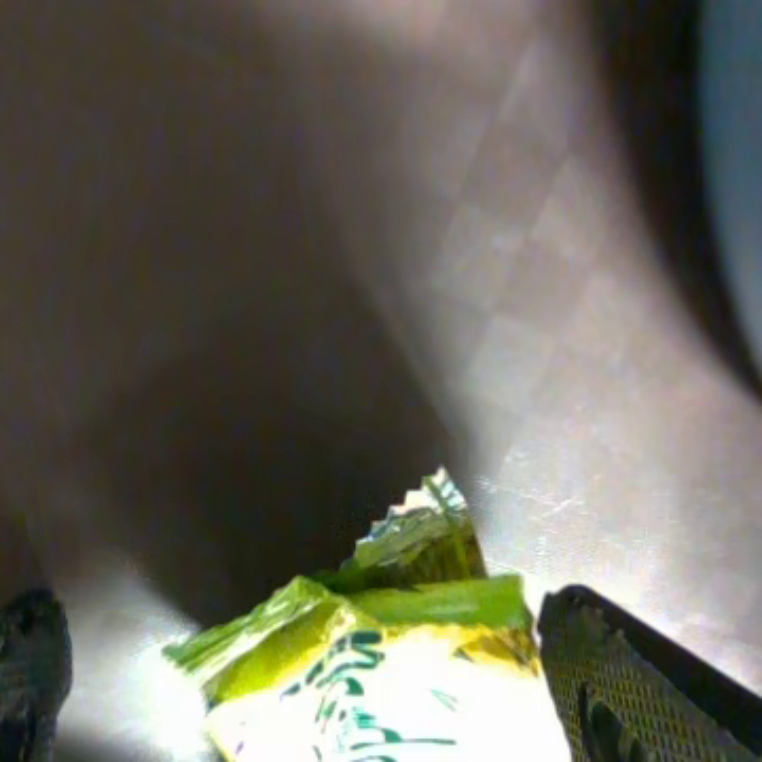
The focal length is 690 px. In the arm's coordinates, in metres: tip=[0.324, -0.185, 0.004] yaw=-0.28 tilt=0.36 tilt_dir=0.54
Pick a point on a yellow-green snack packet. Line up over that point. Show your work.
Yellow-green snack packet: at (386, 661)
Going straight down, the gripper lands at: (294, 625)
Gap right in the image ≈ 0.011 m
Gap up in the image ≈ -0.003 m
Image right, in the arm's axes = (cos(yaw), sin(yaw)) = (cos(-0.28), sin(-0.28)) = (0.961, -0.276)
Image up, in the arm's axes = (-sin(yaw), cos(yaw)) = (0.276, 0.961)
Move = gap right × image right + gap up × image up = 0.011 × (0.961, -0.276) + (-0.003) × (0.276, 0.961) = (0.010, -0.006) m
Target = tip + move = (0.324, -0.185) + (0.010, -0.006) = (0.334, -0.191) m
Distance to move = √(0.010² + (-0.006)²) = 0.012 m
Already lined up (within 0.02 m)? 0.012 < 0.02, so yes
